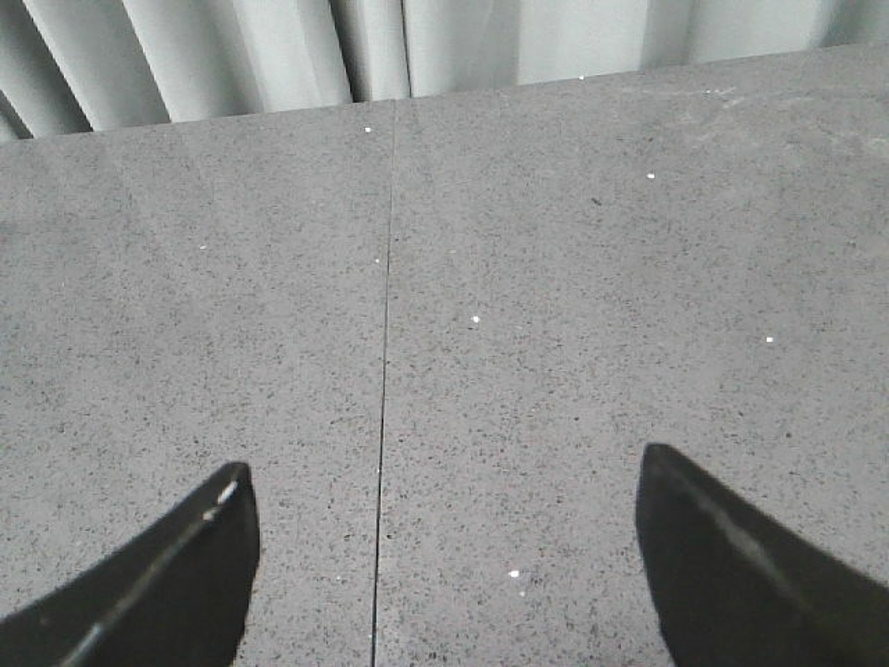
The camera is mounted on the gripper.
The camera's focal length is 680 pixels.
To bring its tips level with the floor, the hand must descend ten inches.
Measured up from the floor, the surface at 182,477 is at zero inches.
